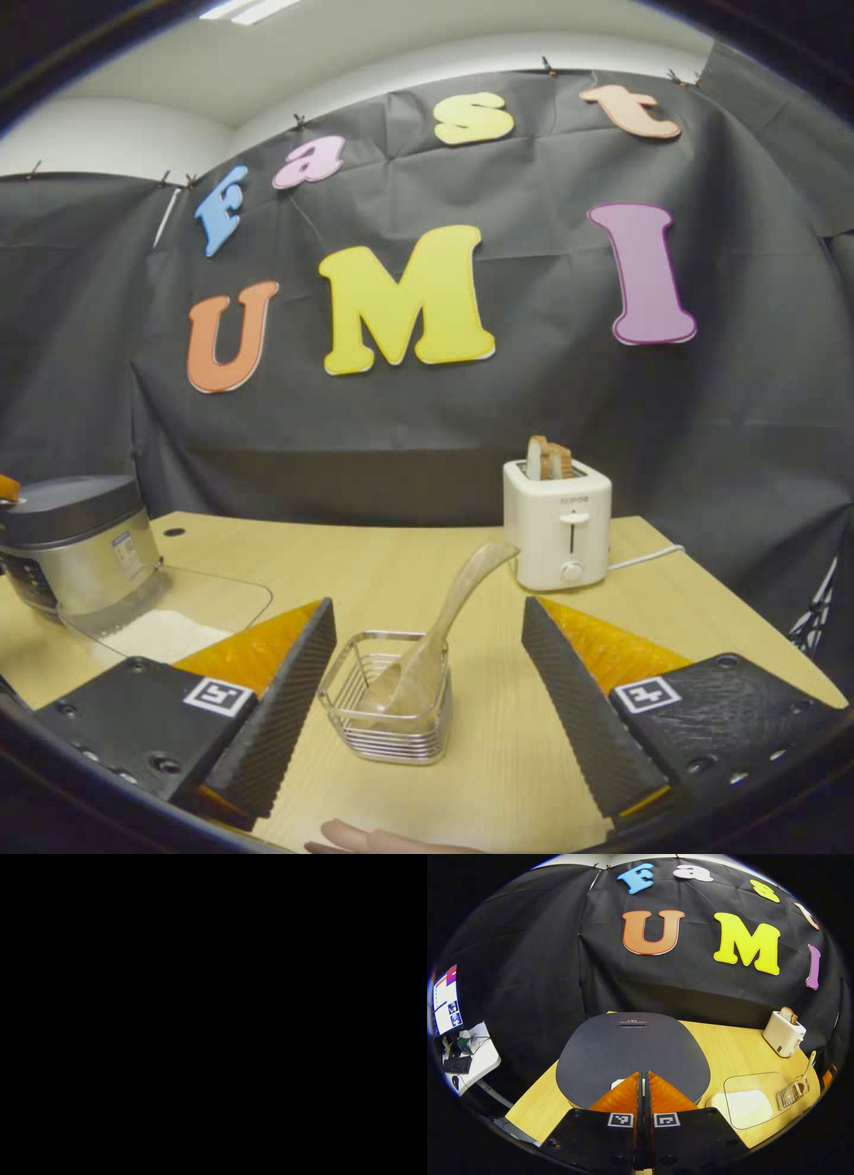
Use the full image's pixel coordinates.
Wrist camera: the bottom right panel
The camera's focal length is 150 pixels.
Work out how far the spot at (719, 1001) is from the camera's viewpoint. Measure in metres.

It's 0.559 metres away.

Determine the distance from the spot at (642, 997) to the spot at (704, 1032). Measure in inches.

Looks like 13.8 inches.

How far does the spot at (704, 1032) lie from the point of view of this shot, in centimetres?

Somewhere near 56.2 centimetres.

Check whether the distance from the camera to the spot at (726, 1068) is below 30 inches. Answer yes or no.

Yes

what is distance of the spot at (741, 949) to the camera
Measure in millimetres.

421 millimetres, roughly.

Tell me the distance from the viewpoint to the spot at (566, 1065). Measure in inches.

It's 6.0 inches away.

